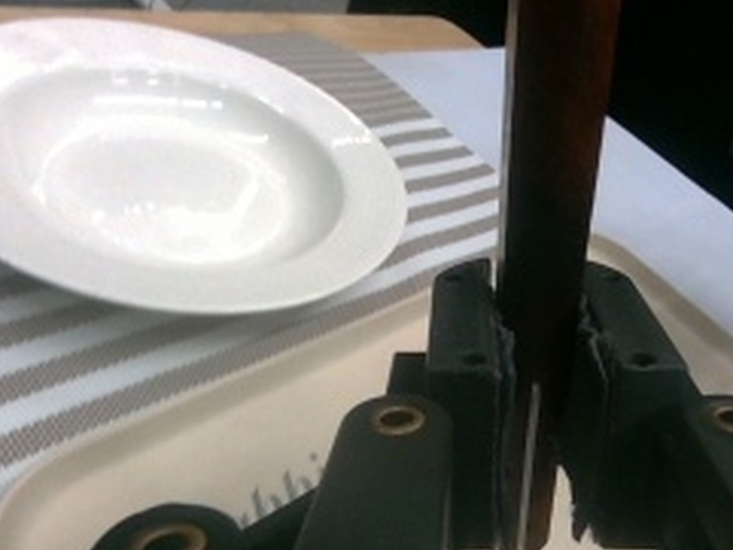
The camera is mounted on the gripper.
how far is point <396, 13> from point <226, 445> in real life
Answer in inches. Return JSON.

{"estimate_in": 57.7}

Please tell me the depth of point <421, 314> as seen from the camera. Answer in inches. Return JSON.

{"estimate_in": 12.9}

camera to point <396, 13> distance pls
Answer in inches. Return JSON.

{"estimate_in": 61.0}

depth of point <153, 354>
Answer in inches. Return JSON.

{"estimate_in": 10.7}

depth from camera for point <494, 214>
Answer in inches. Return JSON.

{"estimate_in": 17.0}

